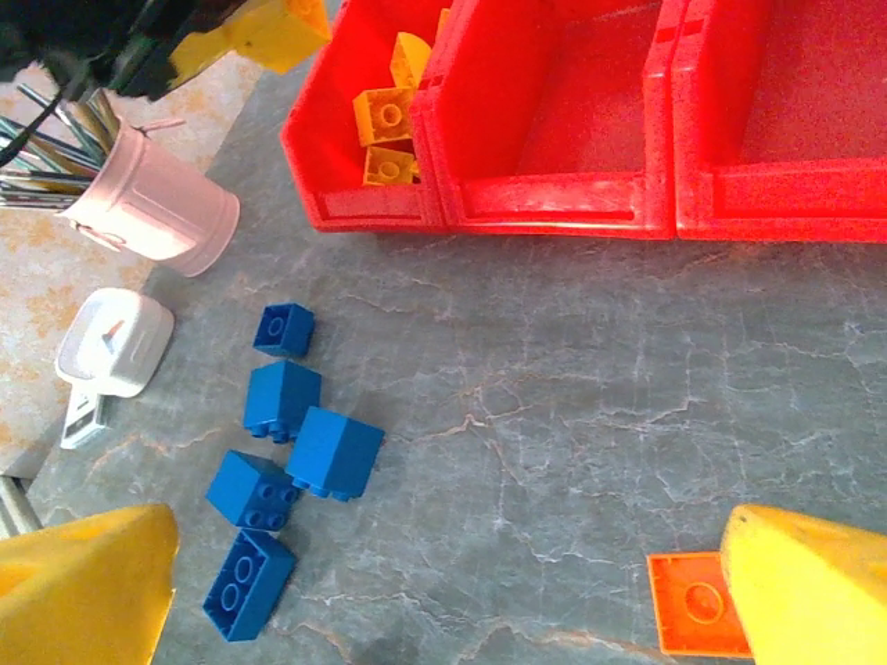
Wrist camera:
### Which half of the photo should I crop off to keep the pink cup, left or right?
Right

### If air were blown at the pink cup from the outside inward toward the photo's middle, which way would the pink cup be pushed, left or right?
Right

